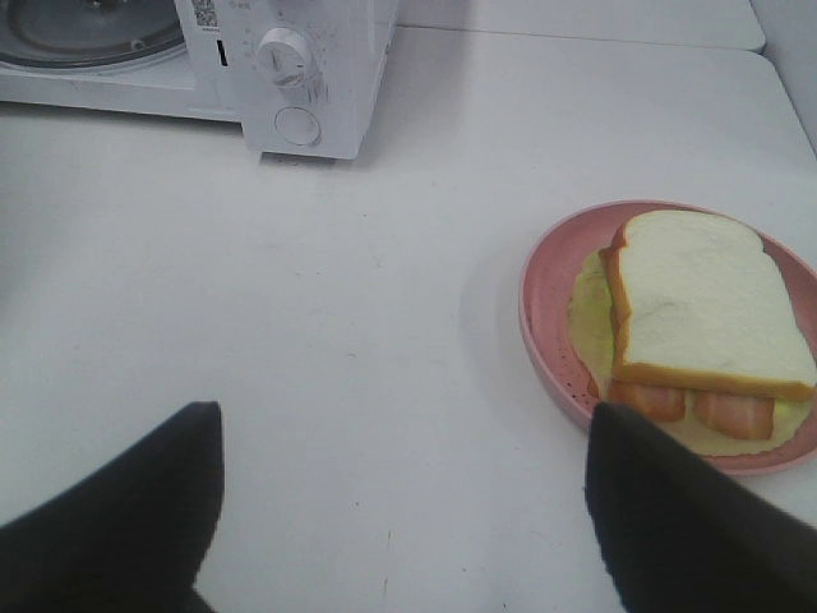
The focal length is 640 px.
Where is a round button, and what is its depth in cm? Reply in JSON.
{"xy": [296, 124], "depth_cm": 50.1}
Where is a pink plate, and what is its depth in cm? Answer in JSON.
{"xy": [554, 262], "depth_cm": 45.3}
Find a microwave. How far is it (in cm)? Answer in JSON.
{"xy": [290, 69], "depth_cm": 44.5}
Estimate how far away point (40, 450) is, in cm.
37.7
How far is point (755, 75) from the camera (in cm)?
64.9
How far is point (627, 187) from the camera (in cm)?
53.6
